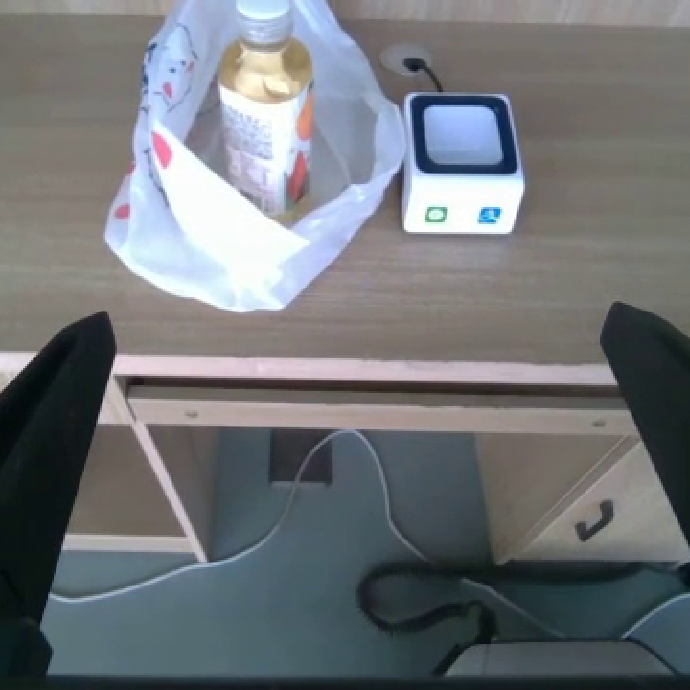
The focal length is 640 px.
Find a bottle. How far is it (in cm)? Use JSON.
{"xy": [265, 64], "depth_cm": 43.9}
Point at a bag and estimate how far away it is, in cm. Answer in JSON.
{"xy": [192, 236], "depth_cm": 46.9}
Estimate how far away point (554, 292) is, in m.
0.52
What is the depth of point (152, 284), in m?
0.52
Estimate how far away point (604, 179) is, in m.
0.59
